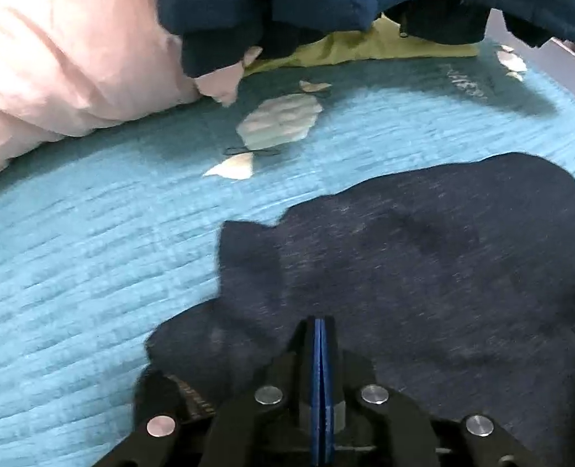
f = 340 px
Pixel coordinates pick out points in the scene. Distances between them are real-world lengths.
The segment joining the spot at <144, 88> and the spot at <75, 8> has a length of 92 mm.
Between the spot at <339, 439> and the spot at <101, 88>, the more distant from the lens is the spot at <101, 88>.
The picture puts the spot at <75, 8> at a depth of 168 mm.
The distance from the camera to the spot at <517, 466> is 45 mm.
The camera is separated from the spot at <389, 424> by 65 mm.
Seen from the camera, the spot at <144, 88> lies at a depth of 211 mm.
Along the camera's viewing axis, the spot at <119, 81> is 199 mm out.
